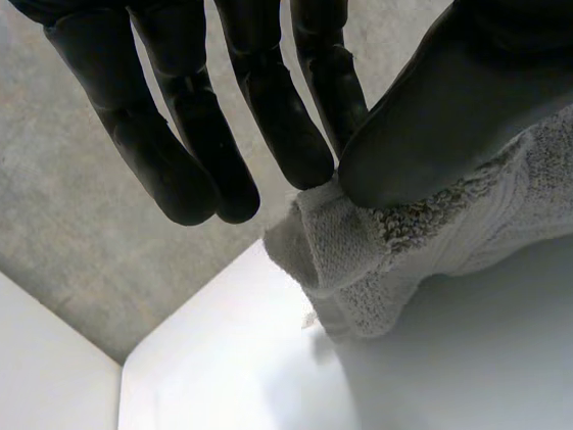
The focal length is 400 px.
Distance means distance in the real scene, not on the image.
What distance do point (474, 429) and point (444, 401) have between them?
0.03 metres

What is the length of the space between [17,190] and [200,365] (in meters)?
0.37

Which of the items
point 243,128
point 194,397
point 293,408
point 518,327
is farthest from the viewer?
point 243,128

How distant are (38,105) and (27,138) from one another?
5.0cm

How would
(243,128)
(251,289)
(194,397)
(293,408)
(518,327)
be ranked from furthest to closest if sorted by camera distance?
(243,128), (251,289), (194,397), (293,408), (518,327)

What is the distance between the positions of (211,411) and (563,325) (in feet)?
1.13

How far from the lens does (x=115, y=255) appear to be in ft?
2.17

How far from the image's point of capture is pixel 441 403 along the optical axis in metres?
0.27

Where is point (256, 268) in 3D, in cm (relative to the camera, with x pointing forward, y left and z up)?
(63.9, 4.6, -8.5)

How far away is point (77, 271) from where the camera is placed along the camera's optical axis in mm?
646

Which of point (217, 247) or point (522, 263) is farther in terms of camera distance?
point (217, 247)

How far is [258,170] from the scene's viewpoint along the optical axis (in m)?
0.71

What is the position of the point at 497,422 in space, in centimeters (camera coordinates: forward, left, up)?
(24.0, -13.2, -13.0)

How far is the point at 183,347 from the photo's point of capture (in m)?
0.58

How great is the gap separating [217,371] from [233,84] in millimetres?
443

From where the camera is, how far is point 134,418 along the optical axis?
1.706ft

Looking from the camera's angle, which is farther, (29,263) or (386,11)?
(386,11)

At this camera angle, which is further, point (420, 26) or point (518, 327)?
point (420, 26)

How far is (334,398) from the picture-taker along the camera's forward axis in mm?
336

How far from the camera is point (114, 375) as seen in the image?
64.1cm

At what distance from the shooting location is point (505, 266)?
33.1cm

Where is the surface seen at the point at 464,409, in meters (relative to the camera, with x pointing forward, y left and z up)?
(0.260, -0.120, -0.131)

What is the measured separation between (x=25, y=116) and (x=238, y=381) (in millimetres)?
474
